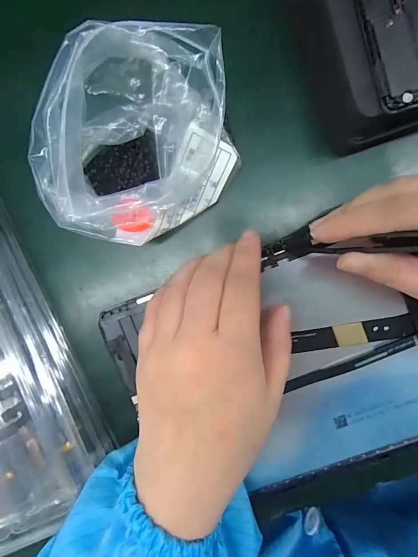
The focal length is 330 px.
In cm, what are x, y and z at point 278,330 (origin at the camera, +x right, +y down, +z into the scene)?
(3.8, 2.8, 17.9)

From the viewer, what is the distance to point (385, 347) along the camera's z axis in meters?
0.200

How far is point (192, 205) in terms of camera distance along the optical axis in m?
0.211

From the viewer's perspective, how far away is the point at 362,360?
0.663ft

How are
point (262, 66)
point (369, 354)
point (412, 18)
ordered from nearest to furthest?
1. point (412, 18)
2. point (369, 354)
3. point (262, 66)

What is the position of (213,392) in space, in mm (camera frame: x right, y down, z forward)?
(2, 53, 153)

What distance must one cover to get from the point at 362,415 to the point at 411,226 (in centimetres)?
12.9

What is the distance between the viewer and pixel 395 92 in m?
0.162

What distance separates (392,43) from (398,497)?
323mm

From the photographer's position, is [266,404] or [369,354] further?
[369,354]

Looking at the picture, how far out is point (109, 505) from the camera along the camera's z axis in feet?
0.565

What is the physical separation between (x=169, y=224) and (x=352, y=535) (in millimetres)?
245

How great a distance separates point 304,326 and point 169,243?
10.8cm

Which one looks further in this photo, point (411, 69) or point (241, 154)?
point (241, 154)

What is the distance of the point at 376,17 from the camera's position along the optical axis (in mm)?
161

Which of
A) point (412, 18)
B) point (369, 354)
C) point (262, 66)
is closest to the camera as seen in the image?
point (412, 18)

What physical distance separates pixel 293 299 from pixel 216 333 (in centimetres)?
6.7

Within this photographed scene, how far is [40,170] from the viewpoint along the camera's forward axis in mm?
181

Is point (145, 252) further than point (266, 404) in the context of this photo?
Yes

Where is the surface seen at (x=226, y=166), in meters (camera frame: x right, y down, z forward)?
(0.012, -0.072, 0.209)

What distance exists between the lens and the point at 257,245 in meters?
0.181

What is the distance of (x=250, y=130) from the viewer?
0.225 m

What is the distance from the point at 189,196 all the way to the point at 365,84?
112 mm
